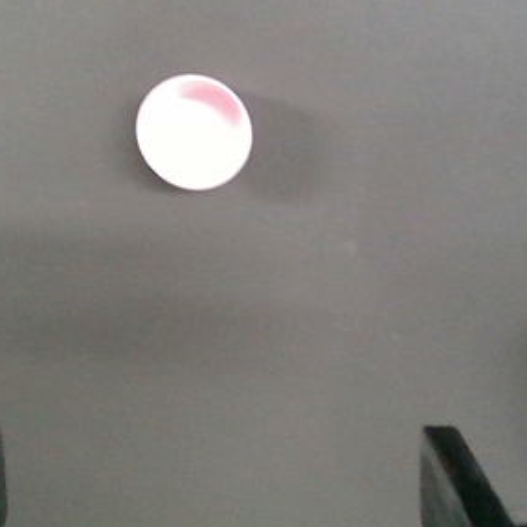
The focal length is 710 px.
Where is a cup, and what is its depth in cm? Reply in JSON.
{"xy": [195, 133], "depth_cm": 54.6}
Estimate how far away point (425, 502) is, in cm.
14.8
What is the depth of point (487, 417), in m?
0.596
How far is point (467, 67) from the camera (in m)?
0.540
